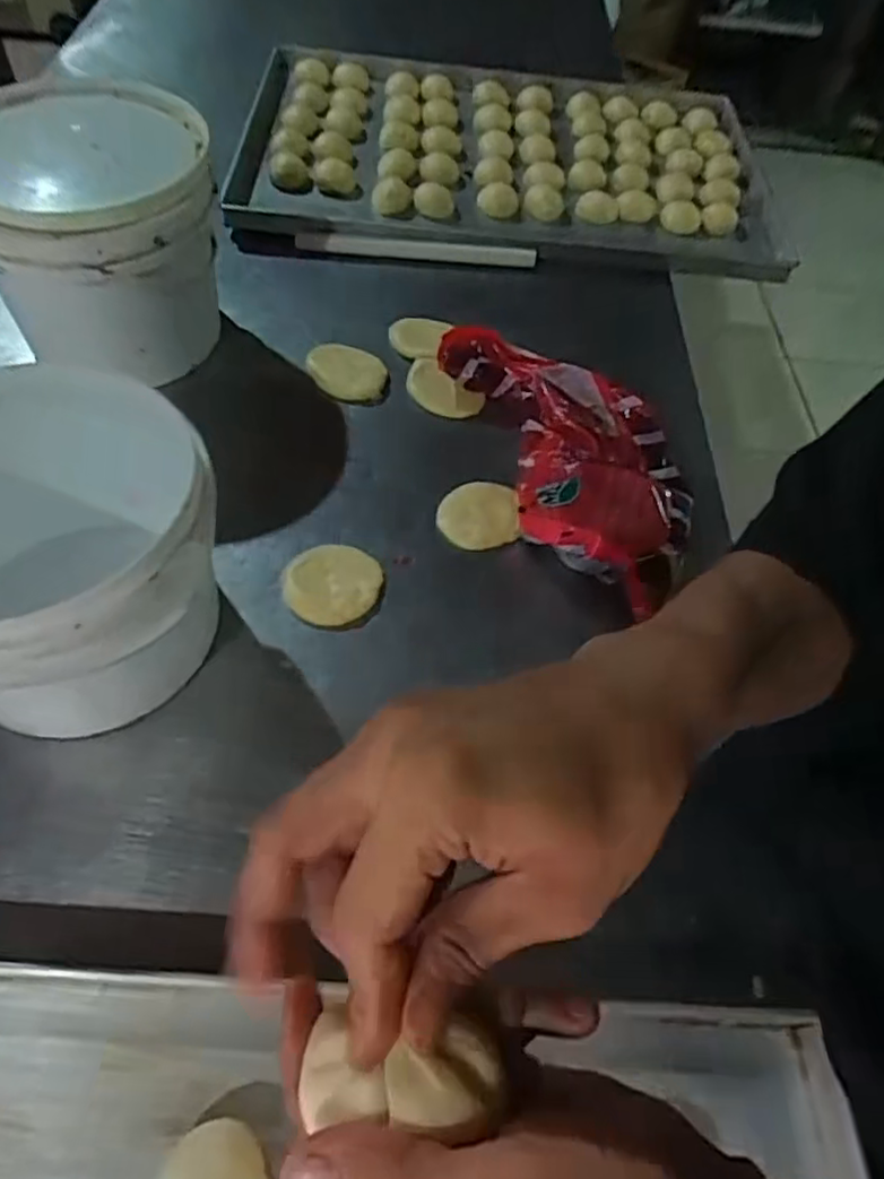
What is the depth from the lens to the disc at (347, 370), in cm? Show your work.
Opposite edges: (305, 362), (388, 385)
Actual span parallel to the image plane: about 9.0 cm
Span in the image = sqrt((388 - 305)^2 + (385 - 362)^2) = 86 px
Focal length: about 710 px
Distance from the camera = focal length * actual span / span in the image = 710 * 9.0 / 86 = 74.3 cm
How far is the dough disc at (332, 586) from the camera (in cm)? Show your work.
Opposite edges: (280, 585), (384, 585)
Actual span parallel to the image plane: about 8.7 cm
Span in the image = 384 - 280 = 104 px
Distance from the camera = focal length * actual span / span in the image = 710 * 8.7 / 104 = 59.4 cm
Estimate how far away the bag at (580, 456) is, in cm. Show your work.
Opposite edges: (497, 332), (638, 622)
Actual span parallel to the image plane: about 29.8 cm
Span in the image = sqrt((638 - 497)^2 + (622 - 332)^2) = 322 px
Distance from the camera = focal length * actual span / span in the image = 710 * 29.8 / 322 = 65.7 cm
